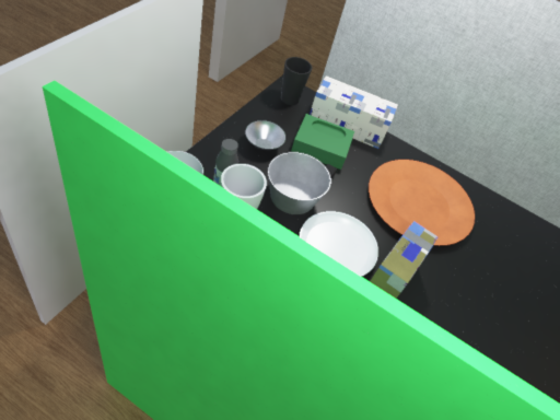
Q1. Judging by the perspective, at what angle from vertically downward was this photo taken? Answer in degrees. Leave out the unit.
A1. 40

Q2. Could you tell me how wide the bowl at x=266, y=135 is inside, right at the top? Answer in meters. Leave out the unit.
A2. 0.09

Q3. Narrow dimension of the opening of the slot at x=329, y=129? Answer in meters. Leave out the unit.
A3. 0.04

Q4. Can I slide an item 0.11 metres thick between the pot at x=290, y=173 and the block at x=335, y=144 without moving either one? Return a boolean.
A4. False

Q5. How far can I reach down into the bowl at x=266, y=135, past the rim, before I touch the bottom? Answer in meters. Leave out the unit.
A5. 0.03

